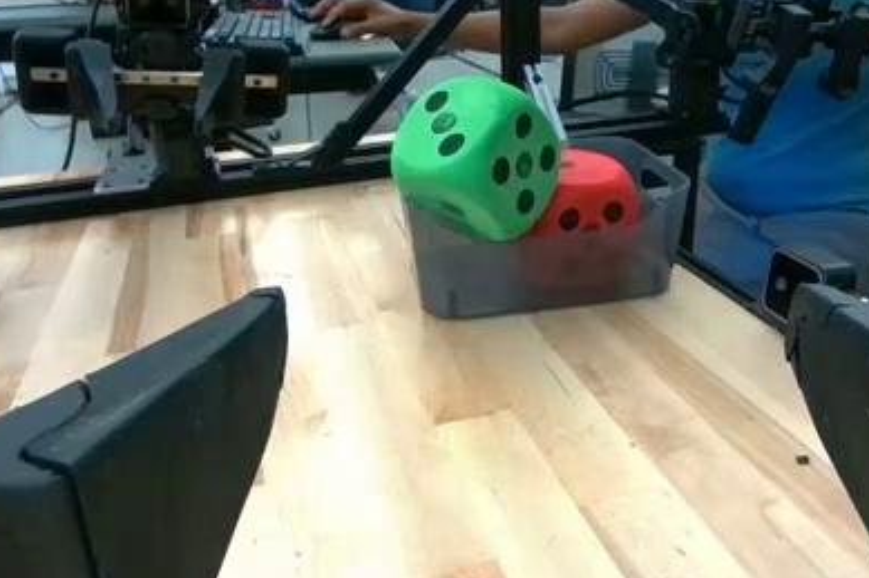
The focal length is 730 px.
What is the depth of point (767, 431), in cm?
36.7
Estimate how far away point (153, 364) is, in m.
0.079
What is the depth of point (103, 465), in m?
0.063
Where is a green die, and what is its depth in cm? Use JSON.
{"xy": [474, 148], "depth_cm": 41.9}
